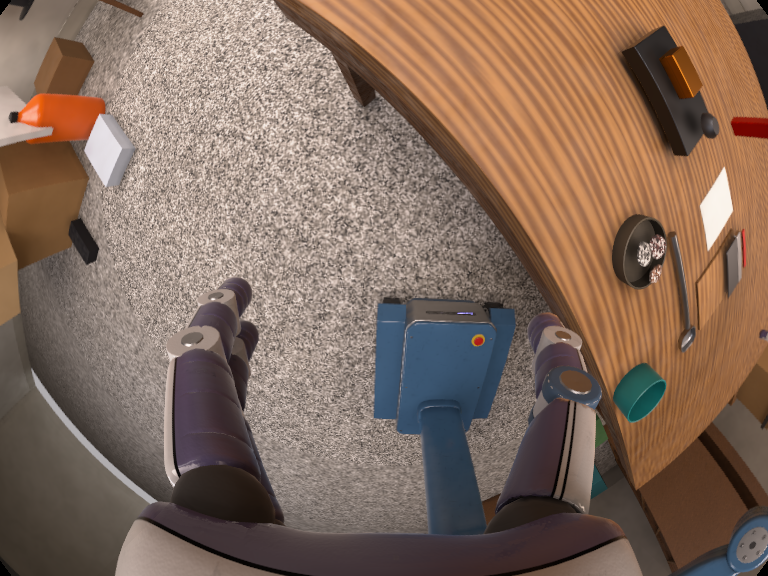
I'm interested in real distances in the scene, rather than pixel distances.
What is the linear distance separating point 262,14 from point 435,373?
5.371 feet

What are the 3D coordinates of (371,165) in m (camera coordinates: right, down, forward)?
(-0.046, -0.450, 0.976)

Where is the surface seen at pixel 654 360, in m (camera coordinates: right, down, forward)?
(0.514, 0.138, 0.352)

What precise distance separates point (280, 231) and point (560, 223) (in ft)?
3.35

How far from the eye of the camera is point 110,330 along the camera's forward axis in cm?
133.3

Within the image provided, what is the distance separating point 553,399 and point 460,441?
3.032 ft

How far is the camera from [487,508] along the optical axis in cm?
175.3

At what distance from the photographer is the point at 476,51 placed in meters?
0.21

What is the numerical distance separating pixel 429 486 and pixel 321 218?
100.0 cm

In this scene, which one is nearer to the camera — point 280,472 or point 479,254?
point 479,254

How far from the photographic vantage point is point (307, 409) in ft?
4.69

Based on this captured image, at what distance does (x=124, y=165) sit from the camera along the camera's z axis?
920mm

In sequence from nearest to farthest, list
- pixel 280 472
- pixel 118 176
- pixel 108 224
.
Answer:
pixel 118 176 → pixel 108 224 → pixel 280 472

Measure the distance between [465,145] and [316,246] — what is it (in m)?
0.91

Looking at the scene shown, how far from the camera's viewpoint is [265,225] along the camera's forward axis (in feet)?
3.50

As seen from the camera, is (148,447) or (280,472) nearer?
(280,472)

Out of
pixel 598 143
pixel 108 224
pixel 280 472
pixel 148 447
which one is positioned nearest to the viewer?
pixel 598 143

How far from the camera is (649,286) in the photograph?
30.0 centimetres

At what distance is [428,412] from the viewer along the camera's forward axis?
97.2cm

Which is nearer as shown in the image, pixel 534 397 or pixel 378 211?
pixel 378 211

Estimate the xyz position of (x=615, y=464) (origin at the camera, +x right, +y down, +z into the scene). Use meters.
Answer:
(2.338, 1.782, 1.783)

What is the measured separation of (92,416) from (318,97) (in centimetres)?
419.0

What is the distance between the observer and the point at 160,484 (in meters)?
2.28
